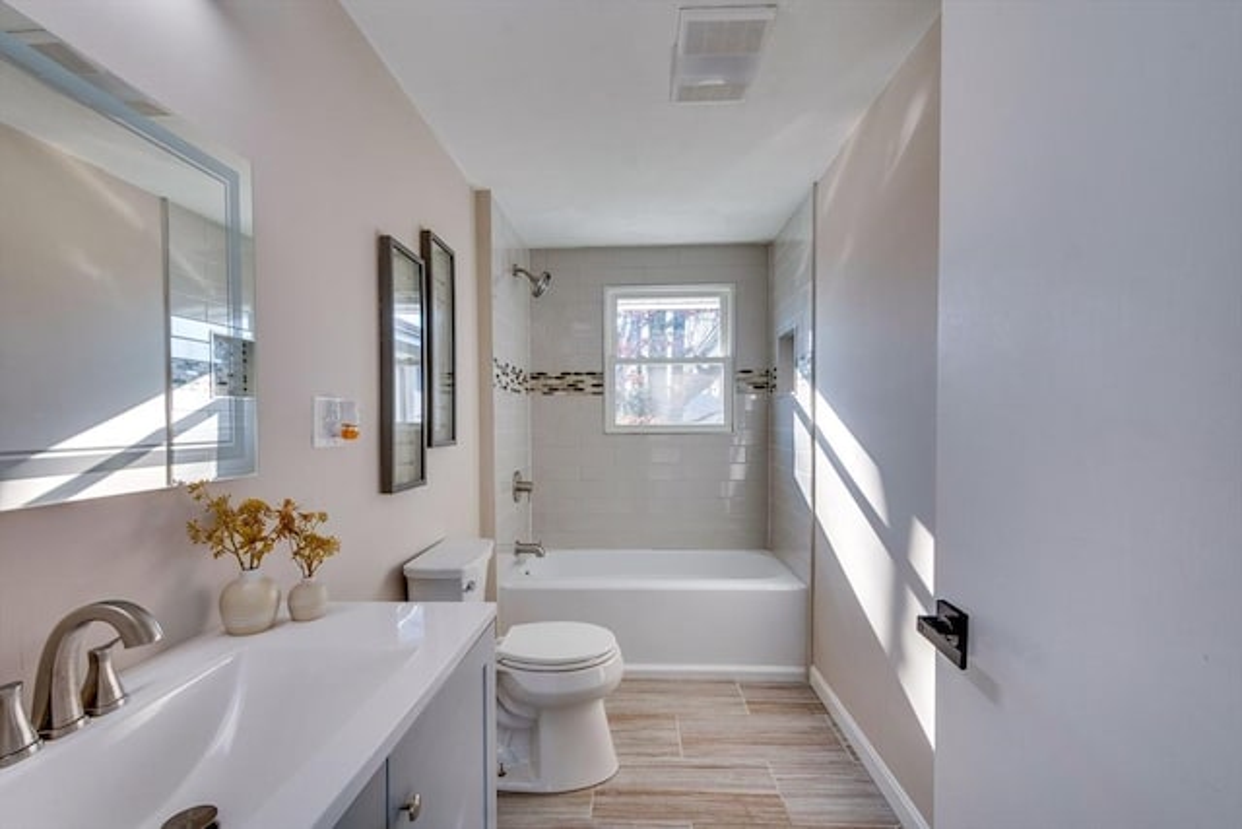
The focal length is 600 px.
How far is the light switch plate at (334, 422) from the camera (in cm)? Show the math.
Edge pixels: (336, 397), (336, 446)
Real size: about 12.7 cm
Size in pixels = 446 - 397 = 49 px
Depth = focal length * real size / size in pixels = 600 * 12.7 / 49 = 155.5 cm
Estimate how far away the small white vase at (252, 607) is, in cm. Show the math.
Edge pixels: (249, 570), (249, 635)
Real size: about 12.2 cm
Size in pixels = 635 - 570 = 65 px
Depth = focal length * real size / size in pixels = 600 * 12.2 / 65 = 112.6 cm
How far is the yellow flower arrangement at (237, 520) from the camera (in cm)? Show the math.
Edge pixels: (186, 526), (277, 526)
Real size: about 17.2 cm
Size in pixels = 277 - 186 = 91 px
Depth = focal length * real size / size in pixels = 600 * 17.2 / 91 = 113.4 cm
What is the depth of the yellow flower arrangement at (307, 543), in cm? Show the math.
Edge pixels: (283, 499), (323, 565)
Real size: about 16.6 cm
Size in pixels = sqrt((323 - 283)^2 + (565 - 499)^2) = 77 px
Depth = focal length * real size / size in pixels = 600 * 16.6 / 77 = 129.4 cm
